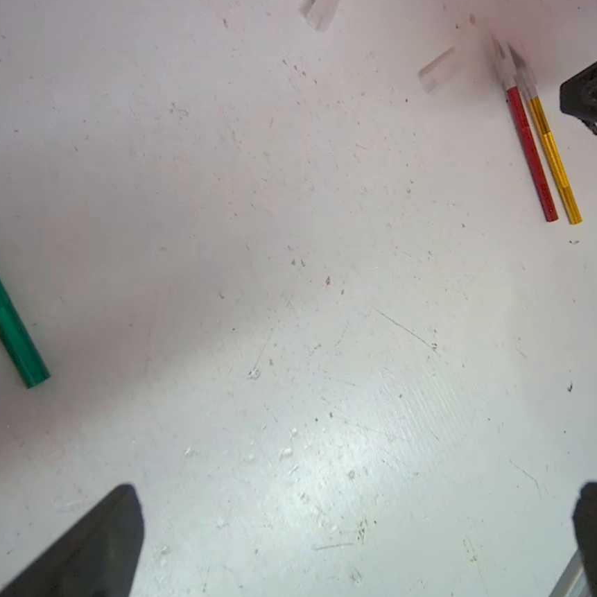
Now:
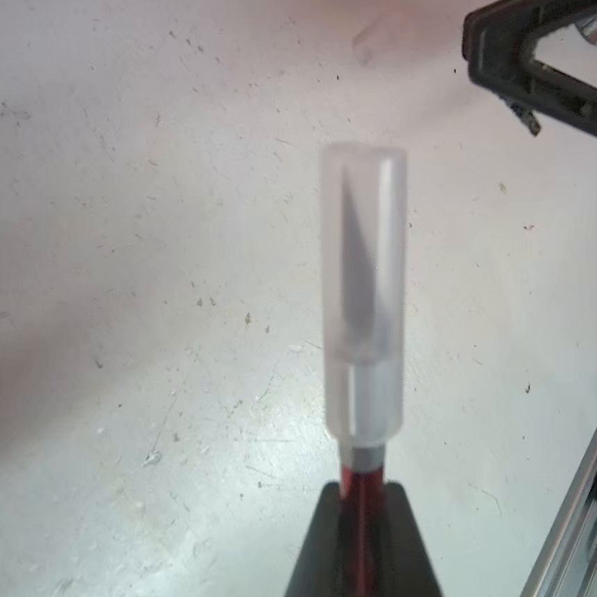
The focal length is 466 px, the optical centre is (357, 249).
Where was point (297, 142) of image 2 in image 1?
[372, 148]
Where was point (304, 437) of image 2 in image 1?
[367, 385]
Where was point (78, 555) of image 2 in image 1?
[198, 434]
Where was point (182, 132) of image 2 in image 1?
[287, 133]
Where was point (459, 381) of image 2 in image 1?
[503, 366]
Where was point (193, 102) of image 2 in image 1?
[296, 112]
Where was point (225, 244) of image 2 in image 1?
[313, 220]
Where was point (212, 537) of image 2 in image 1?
[293, 447]
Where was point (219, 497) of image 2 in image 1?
[299, 417]
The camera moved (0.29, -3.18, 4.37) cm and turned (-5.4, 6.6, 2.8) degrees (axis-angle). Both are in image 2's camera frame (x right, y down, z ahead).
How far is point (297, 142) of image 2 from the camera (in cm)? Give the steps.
In image 1: (372, 148)
Lens distortion: small, but non-square pixels can throw off triangulation
Estimated depth ≈ 21.1 cm
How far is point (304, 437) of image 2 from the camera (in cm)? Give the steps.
In image 1: (367, 385)
Lens distortion: small, but non-square pixels can throw off triangulation
Estimated depth ≈ 19.5 cm
